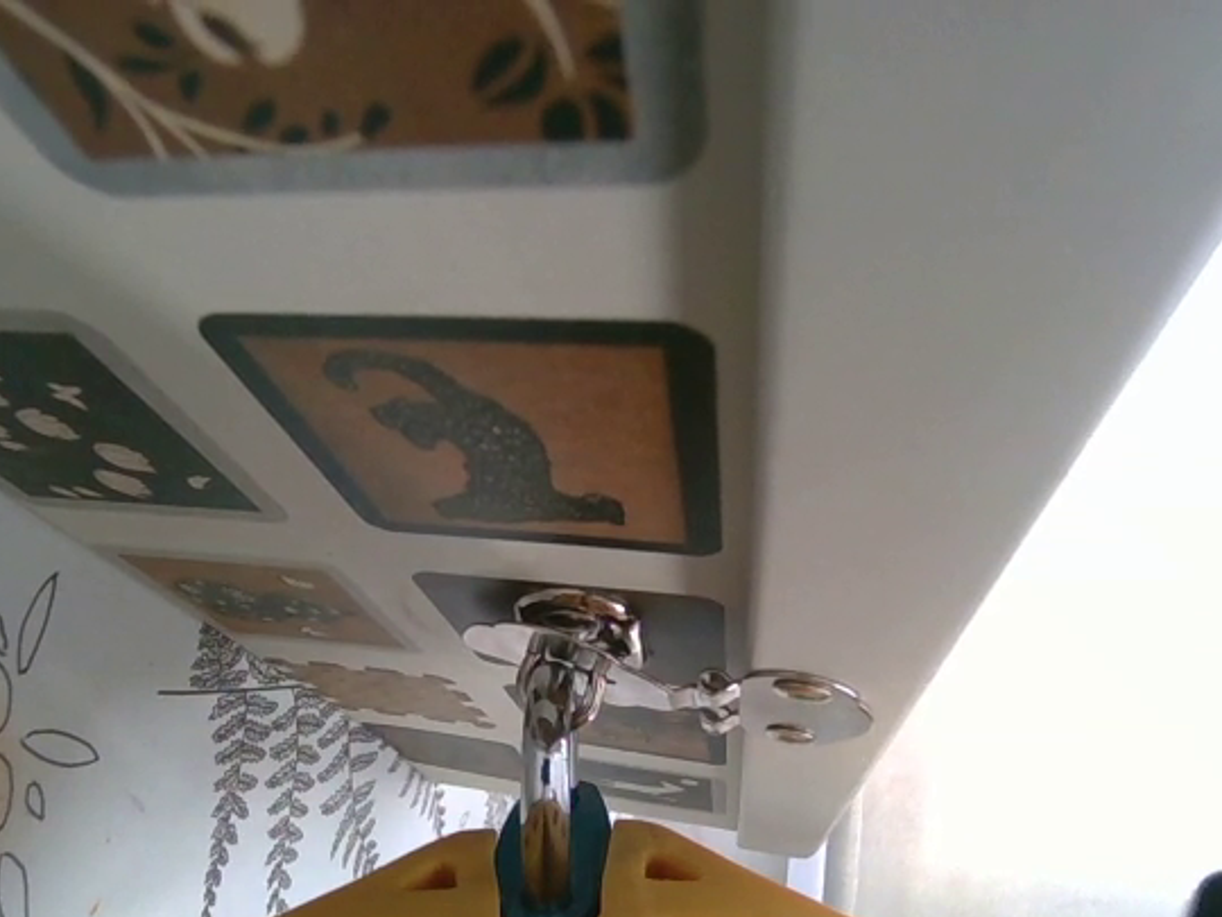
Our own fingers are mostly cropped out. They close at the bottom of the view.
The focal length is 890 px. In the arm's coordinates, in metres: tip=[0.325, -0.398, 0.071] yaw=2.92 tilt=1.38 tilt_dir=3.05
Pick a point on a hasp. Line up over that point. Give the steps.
Hasp: at (578, 616)
Spot straight below the gripper: (129, 822)
Error right in the picture ~ -0.002 m
Error up in the picture ~ 0.030 m
Picture right, in the arm's axes = (cos(yaw), sin(yaw)) = (cos(2.92), sin(2.92)) = (-0.976, 0.220)
Picture up, in the arm's axes = (-sin(yaw), cos(yaw)) = (-0.220, -0.976)
Move = error right * picture right + error up * picture up = -0.002 * (-0.976, 0.220) + 0.030 * (-0.220, -0.976) = (-0.005, -0.030) m
Target = tip + move = (0.325, -0.398) + (-0.005, -0.030) = (0.320, -0.428) m
Length of the move = sqrt((-0.005)**2 + (-0.030)**2) = 0.030 m
Lined up to begin with (within 0.02 m)? 0.030 >= 0.02, so no
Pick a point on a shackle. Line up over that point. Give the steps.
Shackle: at (544, 757)
Spot straight below the gripper: (129, 822)
Error right in the picture ~ -0.007 m, after correcting for the viewing angle (in raw pixels, the point is right of the landing spot)
Error up in the picture ~ 0.019 m
Picture right, in the arm's axes = (cos(yaw), sin(yaw)) = (cos(2.92), sin(2.92)) = (-0.976, 0.220)
Picture up, in the arm's axes = (-sin(yaw), cos(yaw)) = (-0.220, -0.976)
Move = error right * picture right + error up * picture up = -0.007 * (-0.976, 0.220) + 0.019 * (-0.220, -0.976) = (0.003, -0.020) m
Target = tip + move = (0.325, -0.398) + (0.003, -0.020) = (0.328, -0.418) m
Length of the move = sqrt(0.003**2 + (-0.020)**2) = 0.02022 m
Lined up to begin with (within 0.02 m)? 0.02022 >= 0.02, so no
